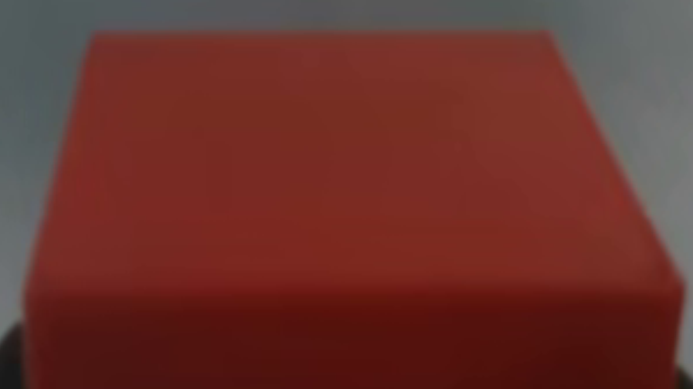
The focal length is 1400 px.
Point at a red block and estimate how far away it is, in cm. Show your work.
Location: (355, 290)
Edge pixels: (26, 310), (680, 310)
Size in pixels = 680 - 26 = 654 px
Physical size ≈ 4.1 cm
Depth = focal length × physical size / size in pixels = 1400 × 4.1 / 654 = 8.8 cm
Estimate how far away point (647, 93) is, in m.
0.173
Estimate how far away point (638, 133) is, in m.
0.175
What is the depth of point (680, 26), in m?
0.169
